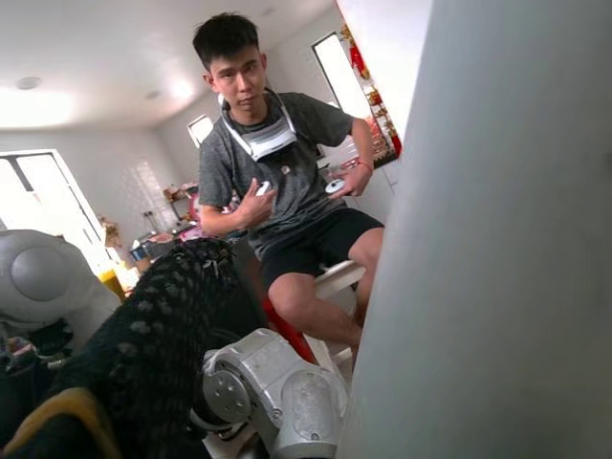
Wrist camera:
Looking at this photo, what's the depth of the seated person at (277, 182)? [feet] 4 ft
